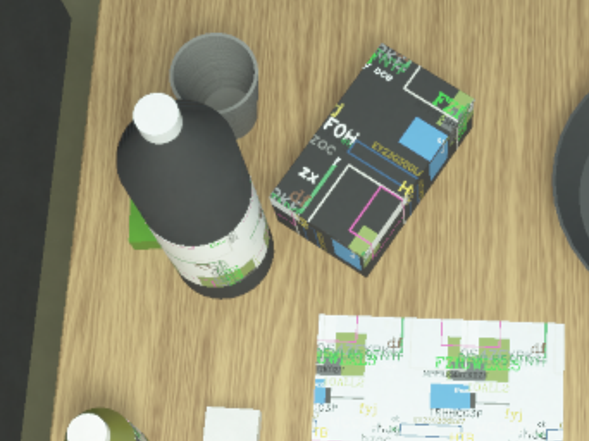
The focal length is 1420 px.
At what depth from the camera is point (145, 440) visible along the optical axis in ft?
3.85

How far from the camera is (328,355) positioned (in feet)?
3.96

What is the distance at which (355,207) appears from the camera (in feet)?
3.86

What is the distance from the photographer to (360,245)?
1.17 metres

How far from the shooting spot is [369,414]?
1.19m

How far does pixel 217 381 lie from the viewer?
121.0cm

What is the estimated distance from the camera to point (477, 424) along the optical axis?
117.6 cm
